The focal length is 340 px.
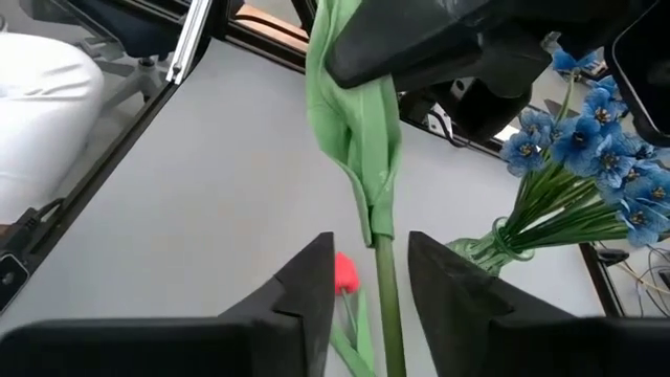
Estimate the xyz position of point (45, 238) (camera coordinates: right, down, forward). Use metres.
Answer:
(-0.255, 0.041, 0.290)

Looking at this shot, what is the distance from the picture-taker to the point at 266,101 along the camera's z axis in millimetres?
506

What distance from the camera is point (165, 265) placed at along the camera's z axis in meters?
0.320

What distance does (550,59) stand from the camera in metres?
0.118

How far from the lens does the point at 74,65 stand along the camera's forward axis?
1.506 feet

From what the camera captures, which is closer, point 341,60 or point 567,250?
point 341,60

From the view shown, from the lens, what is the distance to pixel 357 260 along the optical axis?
0.268 ft

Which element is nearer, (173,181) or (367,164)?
(367,164)

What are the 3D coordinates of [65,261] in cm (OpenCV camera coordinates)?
(-23.5, 6.0, 28.7)

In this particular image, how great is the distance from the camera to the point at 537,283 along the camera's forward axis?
1.697 feet

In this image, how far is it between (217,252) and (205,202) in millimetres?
62

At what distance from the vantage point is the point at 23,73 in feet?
1.391

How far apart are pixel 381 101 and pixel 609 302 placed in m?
0.653

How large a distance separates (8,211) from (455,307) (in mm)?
475

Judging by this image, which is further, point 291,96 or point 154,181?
point 291,96

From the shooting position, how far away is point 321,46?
99mm

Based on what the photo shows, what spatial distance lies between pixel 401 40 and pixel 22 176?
18.92 inches
